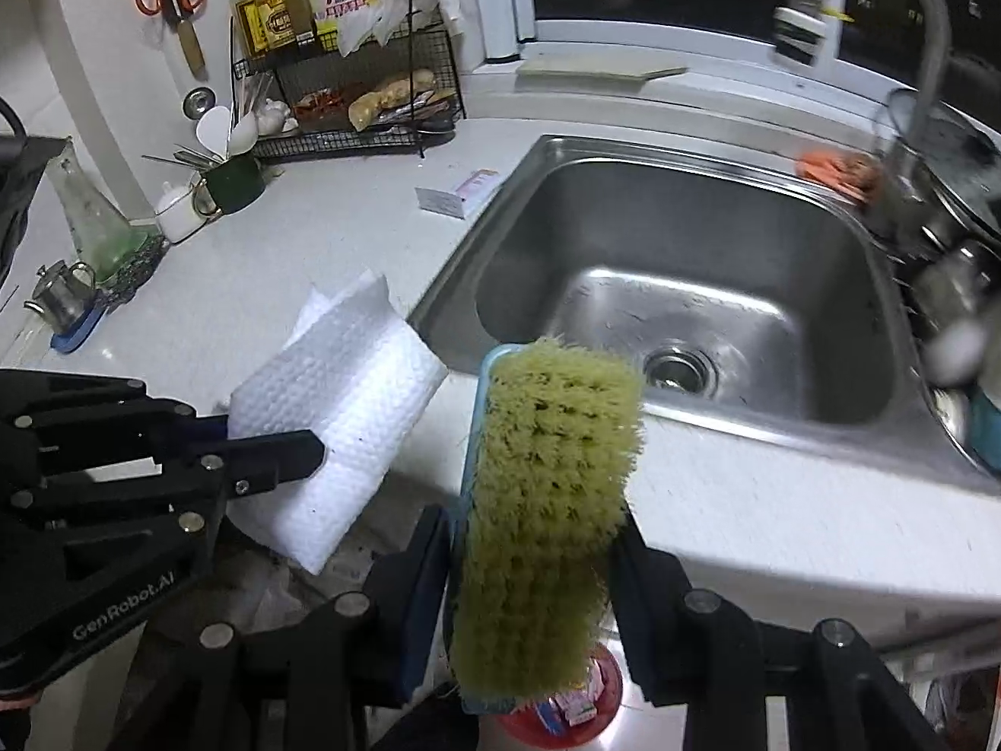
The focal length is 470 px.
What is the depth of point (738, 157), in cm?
51.6
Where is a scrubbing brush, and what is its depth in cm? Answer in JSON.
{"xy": [548, 484], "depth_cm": 9.9}
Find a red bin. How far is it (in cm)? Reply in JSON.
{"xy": [583, 704], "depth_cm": 71.2}
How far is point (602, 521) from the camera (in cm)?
9.9
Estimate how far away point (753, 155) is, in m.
0.517
